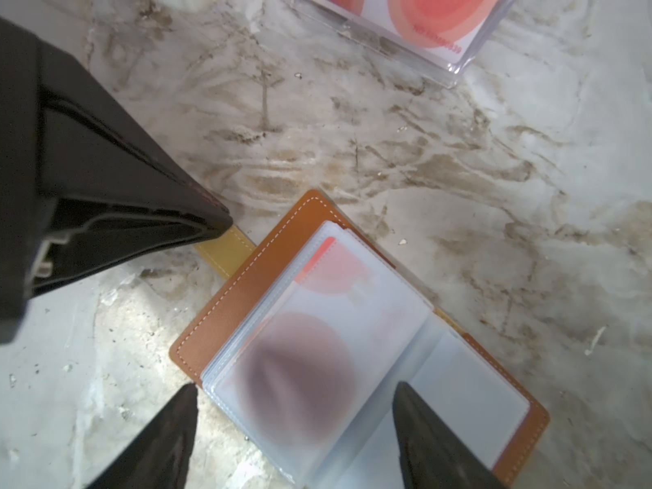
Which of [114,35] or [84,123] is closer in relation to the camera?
[84,123]

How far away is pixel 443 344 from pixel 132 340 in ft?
0.488

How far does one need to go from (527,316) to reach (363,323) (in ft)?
0.295

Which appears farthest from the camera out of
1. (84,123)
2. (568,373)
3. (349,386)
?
(568,373)

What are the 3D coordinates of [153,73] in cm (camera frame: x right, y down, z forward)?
(-9.5, -8.7, 13.9)

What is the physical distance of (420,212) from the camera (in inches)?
6.00

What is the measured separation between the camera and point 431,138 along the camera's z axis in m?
0.158

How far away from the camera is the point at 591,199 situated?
16.8cm

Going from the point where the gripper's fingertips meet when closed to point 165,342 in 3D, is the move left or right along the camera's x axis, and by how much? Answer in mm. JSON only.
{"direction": "left", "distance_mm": 67}

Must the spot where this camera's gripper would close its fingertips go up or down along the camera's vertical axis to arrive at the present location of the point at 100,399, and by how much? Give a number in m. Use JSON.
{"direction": "down", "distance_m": 0.019}

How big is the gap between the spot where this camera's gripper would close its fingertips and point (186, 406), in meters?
0.034

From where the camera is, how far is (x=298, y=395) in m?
0.122

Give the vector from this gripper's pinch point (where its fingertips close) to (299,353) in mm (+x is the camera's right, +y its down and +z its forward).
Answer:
(-1, -3, 30)

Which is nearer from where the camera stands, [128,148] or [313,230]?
[128,148]

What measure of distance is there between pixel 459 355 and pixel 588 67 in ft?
0.577

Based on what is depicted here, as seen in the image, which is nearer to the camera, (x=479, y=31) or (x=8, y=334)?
(x=8, y=334)

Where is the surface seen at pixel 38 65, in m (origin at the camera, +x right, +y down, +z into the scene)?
(-0.071, -0.041, 0.059)

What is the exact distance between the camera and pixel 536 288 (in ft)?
0.516

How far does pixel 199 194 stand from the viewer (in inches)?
4.12

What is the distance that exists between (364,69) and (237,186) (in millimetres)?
94

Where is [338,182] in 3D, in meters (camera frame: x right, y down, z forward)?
(0.006, -0.031, 0.148)

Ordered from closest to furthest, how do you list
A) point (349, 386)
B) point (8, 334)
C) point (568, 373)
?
point (8, 334)
point (349, 386)
point (568, 373)

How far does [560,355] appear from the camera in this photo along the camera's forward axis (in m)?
0.155

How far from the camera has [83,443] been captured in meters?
0.116

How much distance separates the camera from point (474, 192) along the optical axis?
0.519 ft

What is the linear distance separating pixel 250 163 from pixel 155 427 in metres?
0.113

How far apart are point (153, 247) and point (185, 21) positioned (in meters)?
0.124
